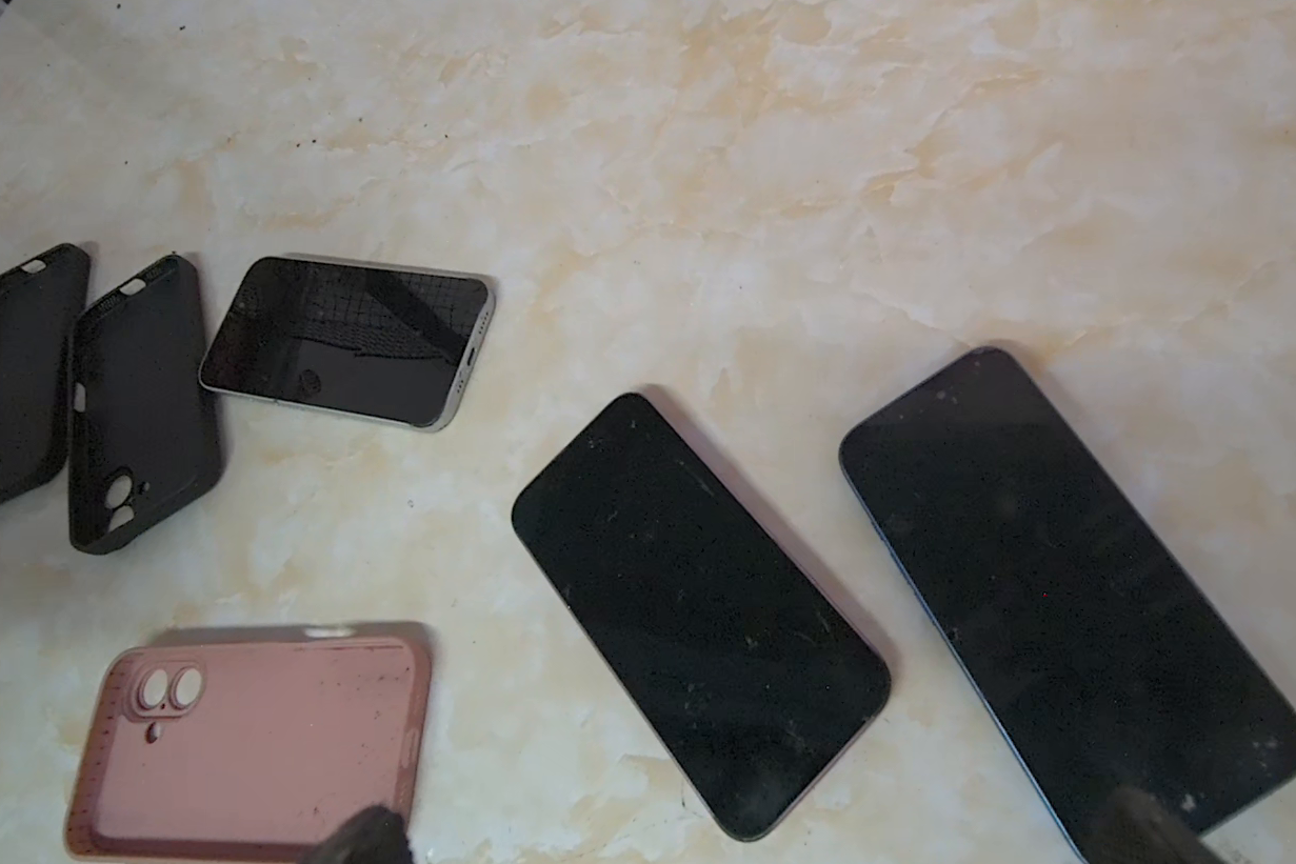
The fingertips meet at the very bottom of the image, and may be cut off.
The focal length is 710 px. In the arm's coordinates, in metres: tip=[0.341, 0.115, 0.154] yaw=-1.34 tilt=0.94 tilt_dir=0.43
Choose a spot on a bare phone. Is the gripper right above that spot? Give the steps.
Bare phone: pixel (353, 339)
Going straight down, the gripper lands at: (856, 810)
Offset right in the image: about -0.219 m
Offset up in the image: about 0.185 m
Image right, in the arm's axes = (cos(yaw), sin(yaw)) = (cos(-1.34), sin(-1.34)) = (0.229, -0.973)
Image up, in the arm's axes = (-sin(yaw), cos(yaw)) = (0.973, 0.229)
Move = offset right * image right + offset up * image up = -0.219 * (0.229, -0.973) + 0.185 * (0.973, 0.229) = (0.130, 0.255) m
New position = tip + move = (0.341, 0.115) + (0.130, 0.255) = (0.471, 0.370) m
Length of the move = sqrt(0.130^2 + 0.255^2) = 0.286 m
Lined up (within 0.02 m)? 0.286 >= 0.02, so no
